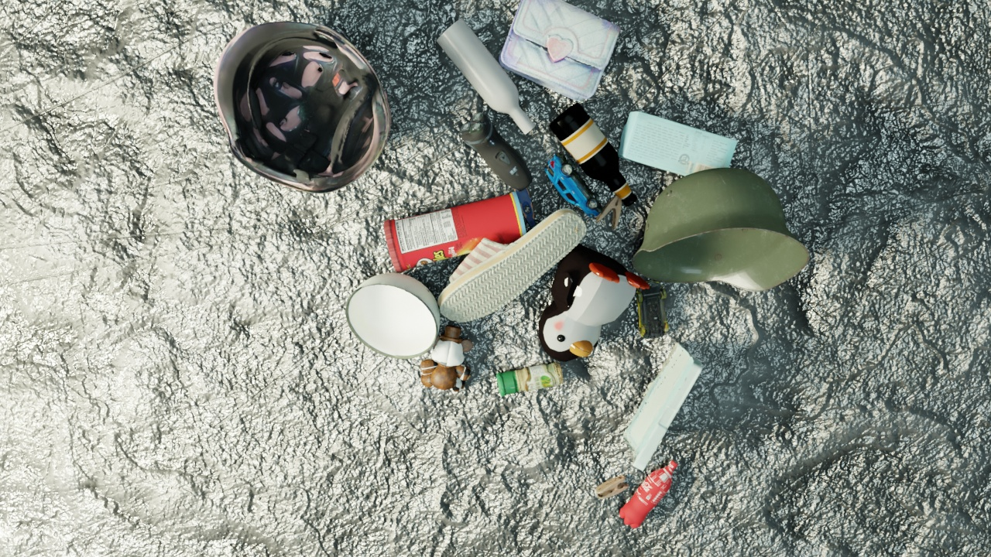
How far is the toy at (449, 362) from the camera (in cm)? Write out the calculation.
Endpoints: (446, 325), (446, 390)
Actual size ≈ 10.8 cm
Size in the image = 390 - 325 = 65 px
Focal length ≈ 710 px
Depth = focal length × actual size / size in the image = 710 × 10.8 / 65 = 118.0 cm
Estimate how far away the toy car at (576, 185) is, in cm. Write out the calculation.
Endpoints: (550, 157), (595, 217)
Actual size ≈ 12.1 cm
Size in the image = √((595 - 550)² + (217 - 157)²) = 75 px
Depth = focal length × actual size / size in the image = 710 × 12.1 / 75 = 114.5 cm
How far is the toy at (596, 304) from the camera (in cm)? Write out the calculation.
Endpoints: (621, 264), (544, 351)
Actual size ≈ 19.0 cm
Size in the image = √((621 - 544)² + (351 - 264)²) = 116 px
Depth = focal length × actual size / size in the image = 710 × 19.0 / 116 = 116.3 cm
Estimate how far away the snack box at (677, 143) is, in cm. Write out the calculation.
Endpoints: (622, 132), (730, 164)
Actual size ≈ 18.1 cm
Size in the image = √((730 - 622)² + (164 - 132)²) = 113 px
Depth = focal length × actual size / size in the image = 710 × 18.1 / 113 = 113.7 cm
